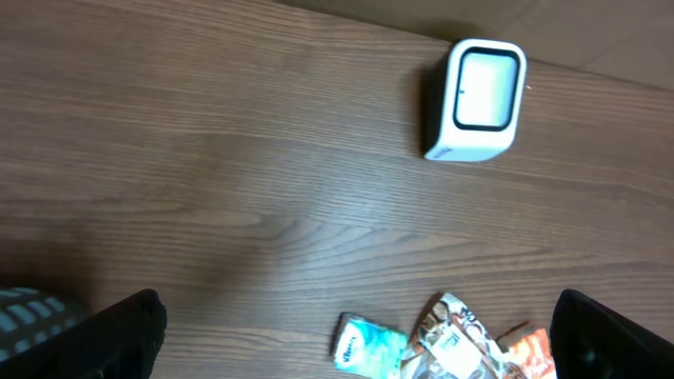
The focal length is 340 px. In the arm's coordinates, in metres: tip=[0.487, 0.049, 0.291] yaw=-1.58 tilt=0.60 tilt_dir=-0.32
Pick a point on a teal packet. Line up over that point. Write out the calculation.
Teal packet: pixel (369, 343)
Spot straight below the gripper: (283, 249)
Offset right in the picture ≈ 0.092 m
Offset up in the picture ≈ -0.098 m
Picture right, in the arm's axes = (cos(yaw), sin(yaw)) = (cos(-1.58), sin(-1.58)) = (-0.009, -1.000)
Picture up, in the arm's axes = (-sin(yaw), cos(yaw)) = (1.000, -0.009)
Move = offset right · picture right + offset up · picture up = 0.092 · (-0.009, -1.000) + (-0.098) · (1.000, -0.009) = (-0.099, -0.091) m
Target = tip + move = (0.487, 0.049) + (-0.099, -0.091) = (0.388, -0.042) m
Distance to move = √((-0.099)² + (-0.091)²) = 0.134 m
Lined up already (within 0.02 m)? 0.134 ≥ 0.02, so no
